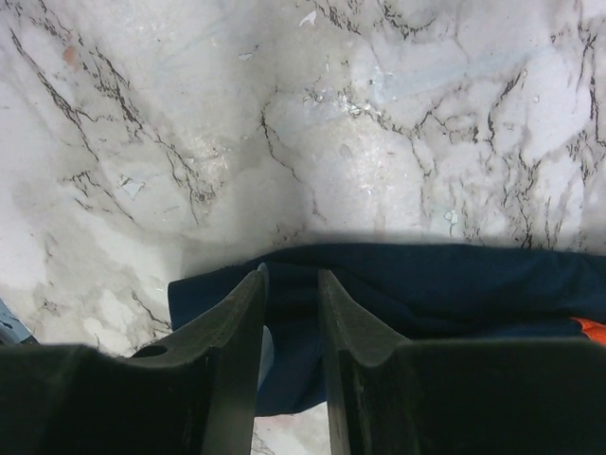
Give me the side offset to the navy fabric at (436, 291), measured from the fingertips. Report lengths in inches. 2.7 to the right
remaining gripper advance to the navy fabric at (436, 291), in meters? 0.008
